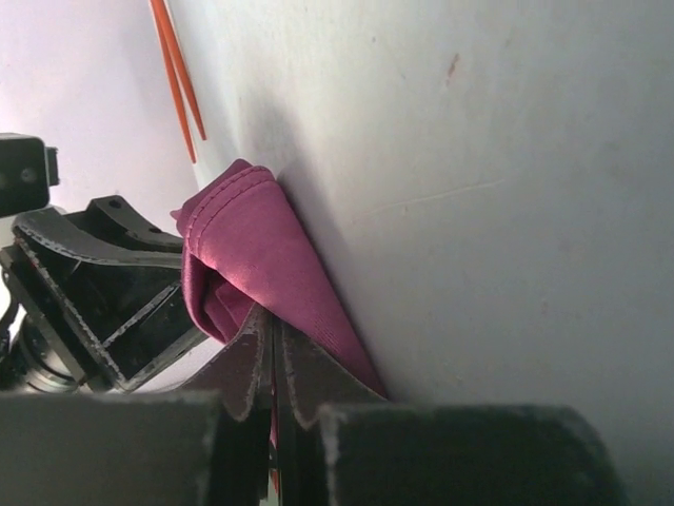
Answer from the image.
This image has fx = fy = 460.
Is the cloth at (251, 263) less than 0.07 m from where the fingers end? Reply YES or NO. YES
